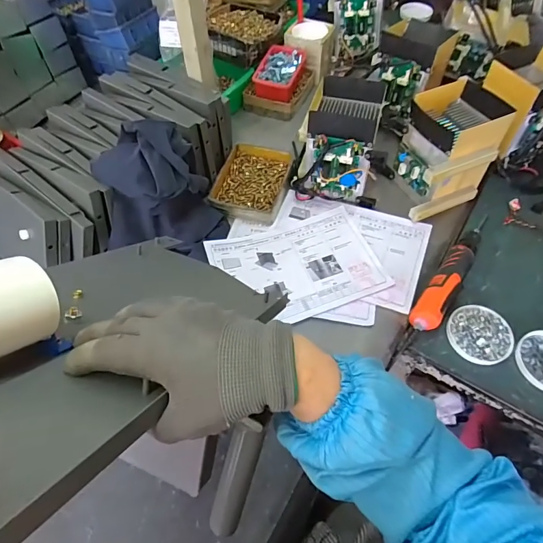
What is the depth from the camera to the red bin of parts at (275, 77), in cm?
97.2
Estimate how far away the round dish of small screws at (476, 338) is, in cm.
63.2
